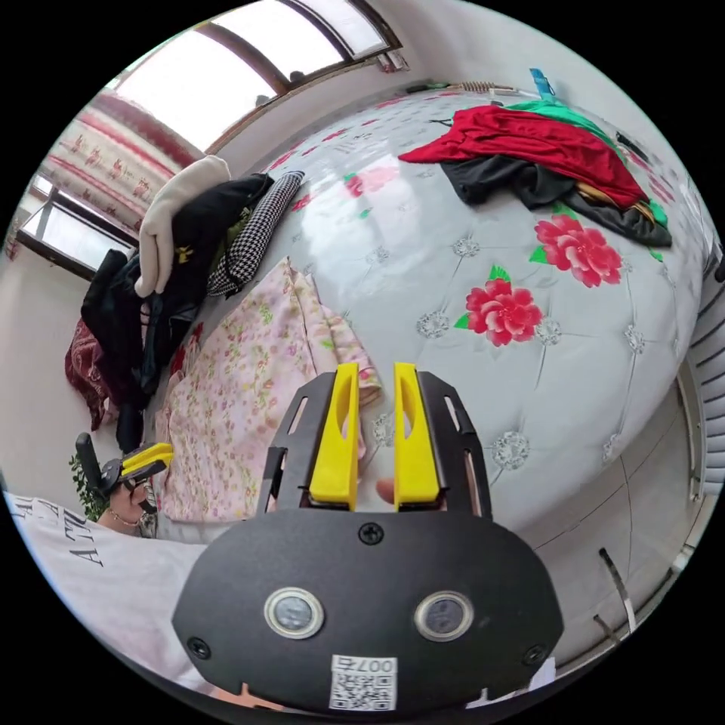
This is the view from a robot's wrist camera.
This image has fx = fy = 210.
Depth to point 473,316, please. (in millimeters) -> Roughly 207 millimeters from the viewpoint.
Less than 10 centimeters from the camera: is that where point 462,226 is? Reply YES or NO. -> NO.
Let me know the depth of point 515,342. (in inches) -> 7.1 inches or so.
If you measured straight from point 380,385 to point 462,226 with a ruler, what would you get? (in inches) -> About 9.9 inches.
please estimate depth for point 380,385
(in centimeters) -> Close to 22.9 centimeters.
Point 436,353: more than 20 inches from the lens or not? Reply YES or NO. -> NO.
